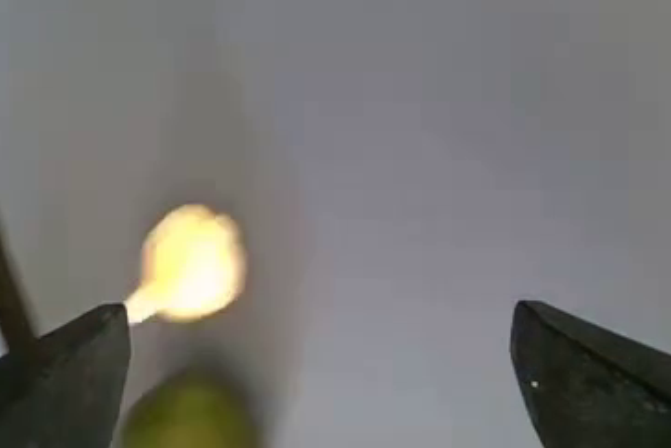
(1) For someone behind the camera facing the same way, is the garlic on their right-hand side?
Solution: No
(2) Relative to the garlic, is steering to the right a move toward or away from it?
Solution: Away from
